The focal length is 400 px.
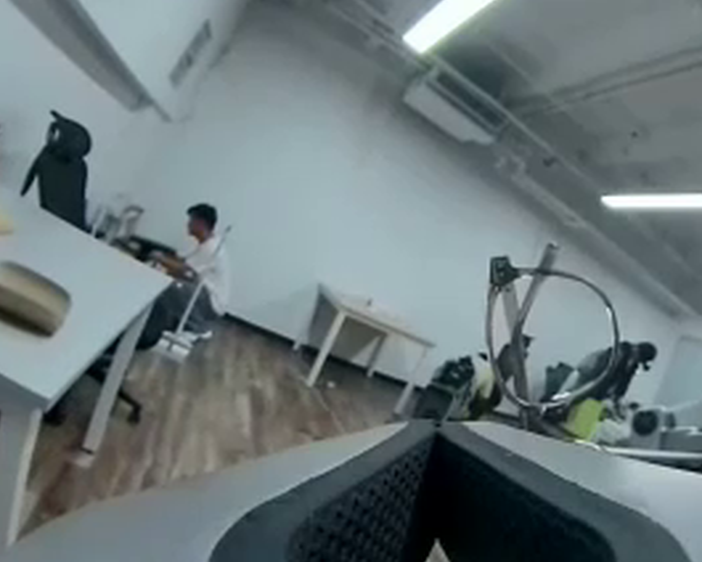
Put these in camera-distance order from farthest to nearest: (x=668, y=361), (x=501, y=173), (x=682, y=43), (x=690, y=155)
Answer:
(x=668, y=361) → (x=501, y=173) → (x=690, y=155) → (x=682, y=43)

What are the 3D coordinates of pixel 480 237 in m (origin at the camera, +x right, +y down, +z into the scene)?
(1.574, -0.520, 4.692)

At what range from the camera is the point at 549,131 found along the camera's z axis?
407.8 centimetres

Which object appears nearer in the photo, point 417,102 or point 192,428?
point 192,428

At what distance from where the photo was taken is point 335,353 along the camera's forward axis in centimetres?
453.9

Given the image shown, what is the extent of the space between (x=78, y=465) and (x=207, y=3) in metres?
2.91

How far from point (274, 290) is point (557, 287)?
3.61 m

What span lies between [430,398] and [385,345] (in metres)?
1.32

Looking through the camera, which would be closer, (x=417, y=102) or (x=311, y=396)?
(x=311, y=396)

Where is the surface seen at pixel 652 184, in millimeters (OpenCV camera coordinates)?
(3896, -1195, 4204)

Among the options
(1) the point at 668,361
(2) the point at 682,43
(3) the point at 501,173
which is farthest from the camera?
(1) the point at 668,361

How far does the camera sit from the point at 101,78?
6.883 ft

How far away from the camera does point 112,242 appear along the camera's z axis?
118.63 inches

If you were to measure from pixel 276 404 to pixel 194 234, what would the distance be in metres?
1.43

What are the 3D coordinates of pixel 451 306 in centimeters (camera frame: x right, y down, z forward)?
(119.9, 31.9, 474.0)

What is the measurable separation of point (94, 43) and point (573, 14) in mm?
3182

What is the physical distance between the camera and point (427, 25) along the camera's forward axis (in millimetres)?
2511

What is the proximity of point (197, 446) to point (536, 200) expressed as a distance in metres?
4.69

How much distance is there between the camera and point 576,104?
3.22 meters

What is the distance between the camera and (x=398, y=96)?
4149mm

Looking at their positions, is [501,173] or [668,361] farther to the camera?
[668,361]

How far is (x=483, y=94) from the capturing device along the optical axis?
3.30 m

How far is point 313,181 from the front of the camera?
13.471 ft
